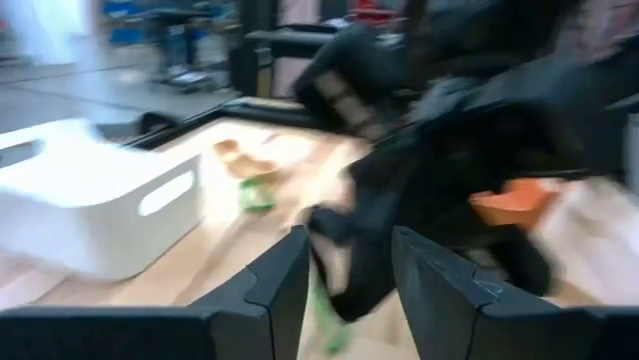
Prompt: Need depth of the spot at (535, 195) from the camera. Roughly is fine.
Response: 37 cm

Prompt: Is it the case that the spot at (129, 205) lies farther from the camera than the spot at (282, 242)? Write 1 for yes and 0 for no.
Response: 1

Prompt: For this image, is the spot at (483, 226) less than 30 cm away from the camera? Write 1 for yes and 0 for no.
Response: 1

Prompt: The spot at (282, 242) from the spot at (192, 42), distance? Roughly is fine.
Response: 465 cm

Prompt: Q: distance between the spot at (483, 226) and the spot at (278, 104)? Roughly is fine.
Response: 63 cm

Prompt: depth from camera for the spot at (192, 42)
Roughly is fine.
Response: 406 cm

